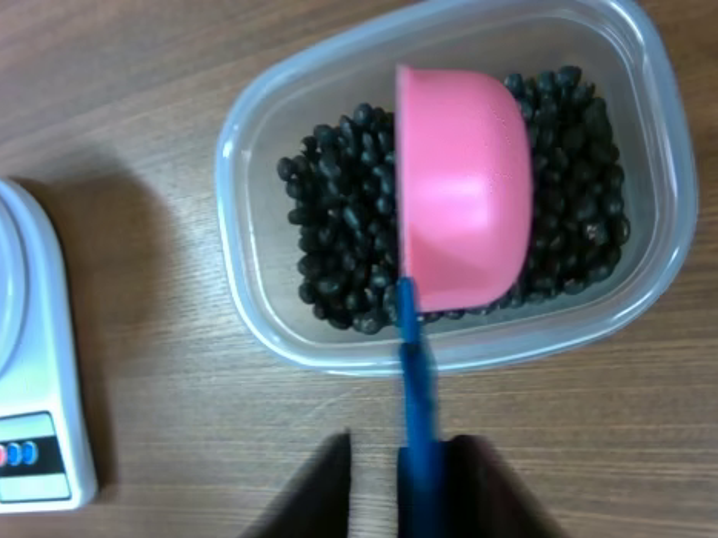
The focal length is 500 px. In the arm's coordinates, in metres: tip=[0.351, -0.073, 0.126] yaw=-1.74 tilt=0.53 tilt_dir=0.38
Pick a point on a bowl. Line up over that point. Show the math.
Bowl: at (595, 36)
Going straight down, the gripper lands at: (499, 359)
Offset right in the picture ≈ 0.039 m
Offset up in the picture ≈ 0.112 m
Picture right, in the arm's axes = (cos(yaw), sin(yaw)) = (cos(-1.74), sin(-1.74)) = (-0.168, -0.986)
Picture up, in the arm's axes = (-sin(yaw), cos(yaw)) = (0.986, -0.168)
Move = offset right × picture right + offset up × picture up = 0.039 × (-0.168, -0.986) + 0.112 × (0.986, -0.168) = (0.104, -0.057) m
Target = tip + move = (0.351, -0.073) + (0.104, -0.057) = (0.455, -0.130) m
Distance to move = √(0.104² + (-0.057)²) = 0.119 m
Lined up to begin with (within 0.02 m)? 0.119 ≥ 0.02, so no
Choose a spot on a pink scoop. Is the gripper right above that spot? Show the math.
Pink scoop: at (463, 146)
Going straight down, the gripper lands at: (499, 359)
Offset right in the picture ≈ -0.001 m
Offset up in the picture ≈ 0.075 m
Picture right, in the arm's axes = (cos(yaw), sin(yaw)) = (cos(-1.74), sin(-1.74)) = (-0.168, -0.986)
Picture up, in the arm's axes = (-sin(yaw), cos(yaw)) = (0.986, -0.168)
Move = offset right × picture right + offset up × picture up = -0.001 × (-0.168, -0.986) + 0.075 × (0.986, -0.168) = (0.074, -0.012) m
Target = tip + move = (0.351, -0.073) + (0.074, -0.012) = (0.425, -0.085) m
Distance to move = √(0.074² + (-0.012)²) = 0.075 m
Lined up (within 0.02 m)? 0.075 ≥ 0.02, so no
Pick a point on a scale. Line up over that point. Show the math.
Scale: at (5, 440)
Going straight down, the gripper lands at: (499, 359)
Offset right in the picture ≈ -0.300 m
Offset up in the picture ≈ -0.065 m
Picture right, in the arm's axes = (cos(yaw), sin(yaw)) = (cos(-1.74), sin(-1.74)) = (-0.168, -0.986)
Picture up, in the arm's axes = (-sin(yaw), cos(yaw)) = (0.986, -0.168)
Move = offset right × picture right + offset up × picture up = -0.300 × (-0.168, -0.986) + (-0.065) × (0.986, -0.168) = (-0.014, 0.307) m
Target = tip + move = (0.351, -0.073) + (-0.014, 0.307) = (0.337, 0.234) m
Distance to move = √((-0.014)² + 0.307²) = 0.307 m
Lined up to begin with (within 0.02 m)? 0.307 ≥ 0.02, so no
